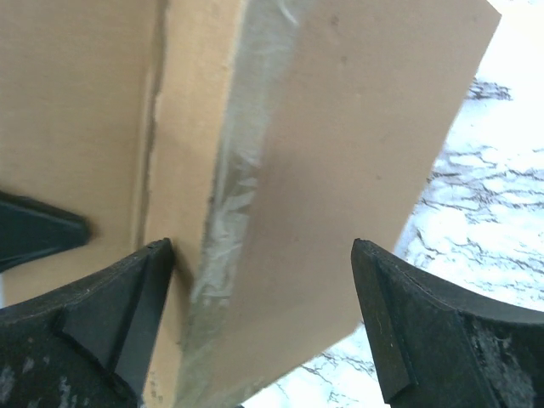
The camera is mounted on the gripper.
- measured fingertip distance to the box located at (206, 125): 5.9 centimeters
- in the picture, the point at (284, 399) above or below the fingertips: below
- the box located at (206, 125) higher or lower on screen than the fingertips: higher
